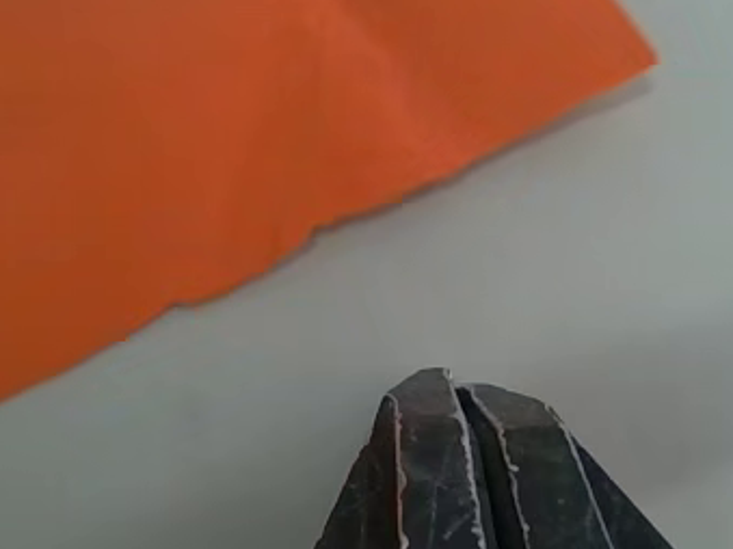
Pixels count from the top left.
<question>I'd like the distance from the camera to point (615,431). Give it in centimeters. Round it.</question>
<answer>10</answer>
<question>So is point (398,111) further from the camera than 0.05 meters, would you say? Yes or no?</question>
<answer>yes</answer>
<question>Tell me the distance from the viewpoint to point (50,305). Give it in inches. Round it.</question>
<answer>4</answer>
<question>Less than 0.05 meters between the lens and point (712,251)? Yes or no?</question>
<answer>no</answer>
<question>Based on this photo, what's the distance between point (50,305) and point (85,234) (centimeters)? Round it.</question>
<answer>1</answer>
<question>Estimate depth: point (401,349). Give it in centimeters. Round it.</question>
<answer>10</answer>
